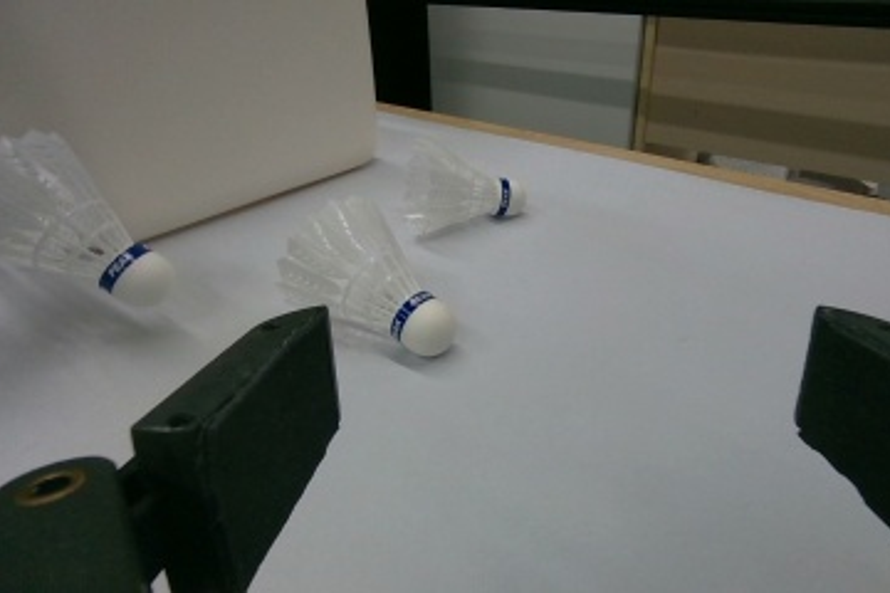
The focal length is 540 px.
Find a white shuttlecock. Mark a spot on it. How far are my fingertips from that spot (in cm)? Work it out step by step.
Where the fingertips would meet: pixel (560, 327), depth ≈ 11.2 cm
White shuttlecock: pixel (63, 235), depth ≈ 22.8 cm
Forward = object depth - fingertip depth = 22.8 - 11.2 = 11.6 cm
Right of the fingertips ≈ -20.4 cm
Down from the fingertips ≈ -3.2 cm
Distance = sqrt(forward^2 + right^2 + down^2) = sqrt(11.6^2 + (-20.4)^2 + (-3.2)^2) = 23.7 cm
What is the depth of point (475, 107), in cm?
177.9
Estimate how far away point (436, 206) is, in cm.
33.9
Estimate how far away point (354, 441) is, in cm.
20.1
